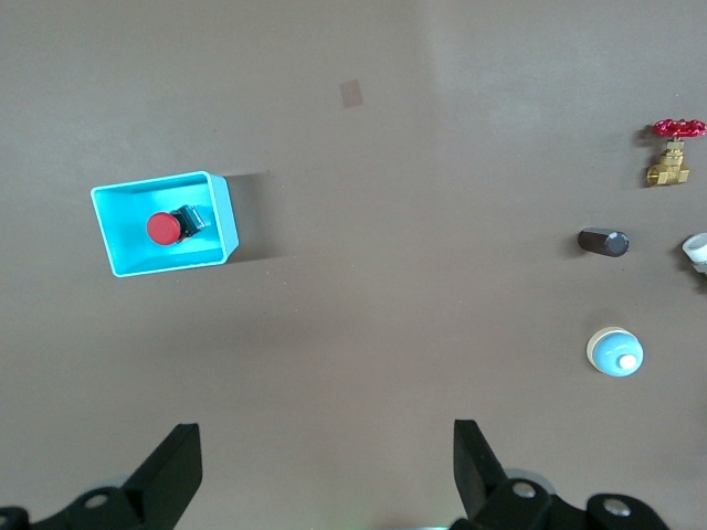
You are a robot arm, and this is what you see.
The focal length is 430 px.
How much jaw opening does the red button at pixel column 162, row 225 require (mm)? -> Around 39 millimeters.
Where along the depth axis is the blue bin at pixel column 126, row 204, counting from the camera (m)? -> Around 0.538 meters.
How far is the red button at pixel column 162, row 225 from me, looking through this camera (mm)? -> Around 489 millimeters.
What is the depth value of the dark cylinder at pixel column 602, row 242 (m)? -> Around 0.492 meters.
